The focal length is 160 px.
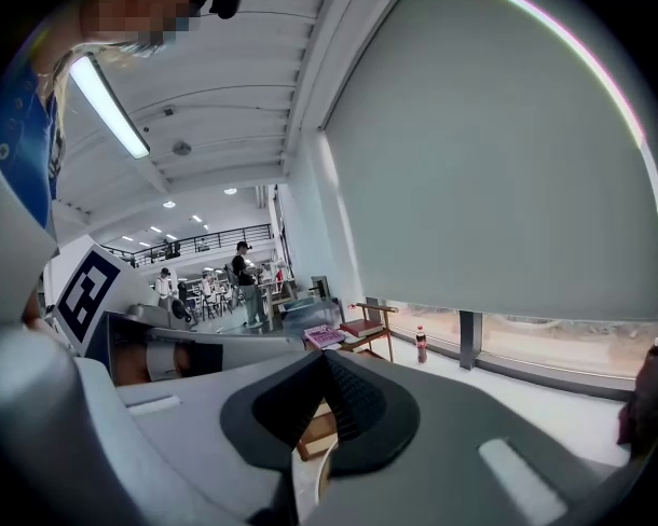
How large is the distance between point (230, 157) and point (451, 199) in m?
2.715

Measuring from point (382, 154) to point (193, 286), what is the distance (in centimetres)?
476.4

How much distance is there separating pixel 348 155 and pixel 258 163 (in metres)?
1.786

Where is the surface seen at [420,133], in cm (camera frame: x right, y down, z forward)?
(45.1, -64.3, 63.3)

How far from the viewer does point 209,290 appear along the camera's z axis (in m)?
3.536

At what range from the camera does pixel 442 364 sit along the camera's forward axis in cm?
74.2

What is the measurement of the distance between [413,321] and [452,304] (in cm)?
53.7

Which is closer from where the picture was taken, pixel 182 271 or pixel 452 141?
pixel 452 141

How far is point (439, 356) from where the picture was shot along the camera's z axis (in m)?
0.827

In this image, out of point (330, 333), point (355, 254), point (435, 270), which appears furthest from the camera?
point (355, 254)

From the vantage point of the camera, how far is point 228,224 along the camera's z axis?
361.8cm

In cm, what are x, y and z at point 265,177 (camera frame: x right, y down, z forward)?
(-98.7, -136.2, 233.1)

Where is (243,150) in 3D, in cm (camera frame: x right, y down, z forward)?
(-120.0, -161.1, 190.8)

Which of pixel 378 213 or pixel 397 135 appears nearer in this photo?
pixel 397 135

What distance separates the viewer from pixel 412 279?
90.8 cm

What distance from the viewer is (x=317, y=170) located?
1472 millimetres

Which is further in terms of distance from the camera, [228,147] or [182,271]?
[182,271]

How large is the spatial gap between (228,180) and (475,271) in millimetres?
2999

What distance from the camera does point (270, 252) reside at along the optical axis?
3.988 meters

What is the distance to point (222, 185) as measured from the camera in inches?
84.38

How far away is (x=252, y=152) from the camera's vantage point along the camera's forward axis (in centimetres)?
200.4

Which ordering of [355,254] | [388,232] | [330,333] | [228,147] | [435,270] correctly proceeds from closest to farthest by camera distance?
[435,270], [330,333], [388,232], [355,254], [228,147]

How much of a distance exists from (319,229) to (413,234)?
946 millimetres
